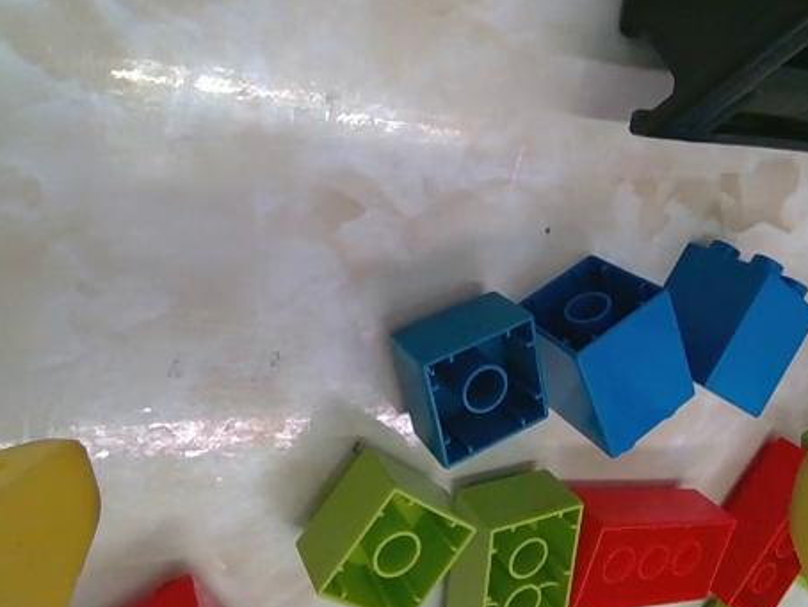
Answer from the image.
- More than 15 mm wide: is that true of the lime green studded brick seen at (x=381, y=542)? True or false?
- True.
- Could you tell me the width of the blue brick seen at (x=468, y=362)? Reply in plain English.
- From the image, the width of the blue brick seen at (x=468, y=362) is estimated at 3.6 cm.
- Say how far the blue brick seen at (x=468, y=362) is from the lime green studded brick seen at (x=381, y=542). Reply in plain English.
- In the real scene, the blue brick seen at (x=468, y=362) and the lime green studded brick seen at (x=381, y=542) are separated by 5.0 cm, point to point.
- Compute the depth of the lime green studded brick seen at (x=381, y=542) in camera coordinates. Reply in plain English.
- The z-distance from the camera to the lime green studded brick seen at (x=381, y=542) is 17.3 cm.
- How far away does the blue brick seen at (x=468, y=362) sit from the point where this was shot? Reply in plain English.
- Measured from the camera, the blue brick seen at (x=468, y=362) is 17.6 cm away.
